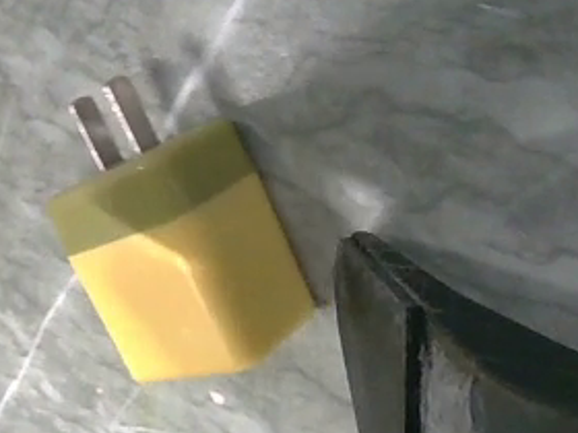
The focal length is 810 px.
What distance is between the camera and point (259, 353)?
15.4 centimetres

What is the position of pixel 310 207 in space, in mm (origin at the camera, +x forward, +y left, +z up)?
(161, -4, 2)

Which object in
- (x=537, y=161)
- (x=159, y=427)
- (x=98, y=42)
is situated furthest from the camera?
(x=159, y=427)

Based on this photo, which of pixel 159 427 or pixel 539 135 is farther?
pixel 159 427

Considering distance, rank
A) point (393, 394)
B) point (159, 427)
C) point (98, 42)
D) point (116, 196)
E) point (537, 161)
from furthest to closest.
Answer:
point (159, 427) → point (98, 42) → point (116, 196) → point (537, 161) → point (393, 394)

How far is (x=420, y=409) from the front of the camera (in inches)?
3.89

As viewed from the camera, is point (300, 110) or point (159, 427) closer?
point (300, 110)

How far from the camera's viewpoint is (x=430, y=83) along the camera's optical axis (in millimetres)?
136

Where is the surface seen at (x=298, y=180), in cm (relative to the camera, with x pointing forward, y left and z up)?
(16.1, -0.2, 0.7)

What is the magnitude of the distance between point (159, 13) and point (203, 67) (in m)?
0.015

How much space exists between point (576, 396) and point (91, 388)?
182 mm

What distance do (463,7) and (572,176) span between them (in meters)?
0.031

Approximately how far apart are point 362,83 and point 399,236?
0.095 ft

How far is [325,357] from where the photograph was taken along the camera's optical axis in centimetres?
17.5

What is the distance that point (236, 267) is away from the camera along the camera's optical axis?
15.2 cm

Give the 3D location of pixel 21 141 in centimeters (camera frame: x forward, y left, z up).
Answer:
(21.0, 7.2, 2.0)

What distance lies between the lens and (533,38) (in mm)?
124

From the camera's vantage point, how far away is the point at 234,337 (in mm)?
151

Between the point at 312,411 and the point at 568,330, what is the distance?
0.208 feet

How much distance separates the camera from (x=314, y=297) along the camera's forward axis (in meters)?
0.170

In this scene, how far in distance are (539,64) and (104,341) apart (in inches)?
5.61

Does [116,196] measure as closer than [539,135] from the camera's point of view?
No

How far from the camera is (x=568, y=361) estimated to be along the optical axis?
89 mm
